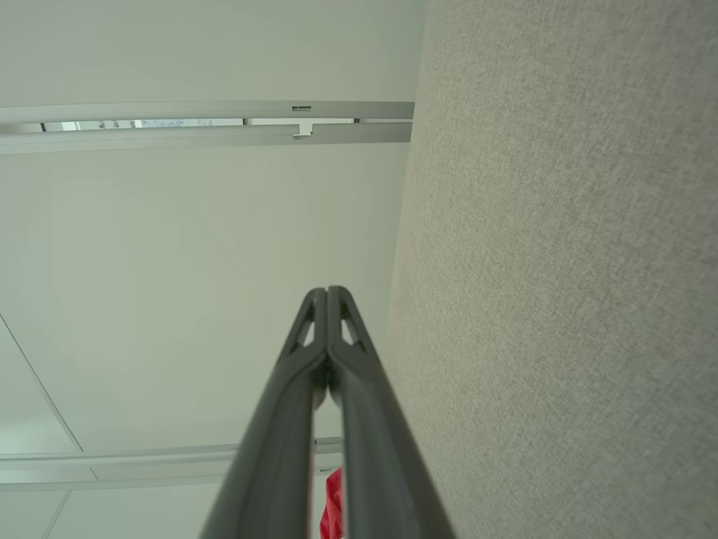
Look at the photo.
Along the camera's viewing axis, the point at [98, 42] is 0.57 m out.
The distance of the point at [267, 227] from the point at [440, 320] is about 0.56 m.
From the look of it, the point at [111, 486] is 1.03 m from the camera.
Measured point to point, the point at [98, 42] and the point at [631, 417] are 0.83 m apart.
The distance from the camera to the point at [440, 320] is 0.33 m.
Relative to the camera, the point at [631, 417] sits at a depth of 0.16 m.
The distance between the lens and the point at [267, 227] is 0.80 m.
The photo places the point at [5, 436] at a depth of 0.94 m.
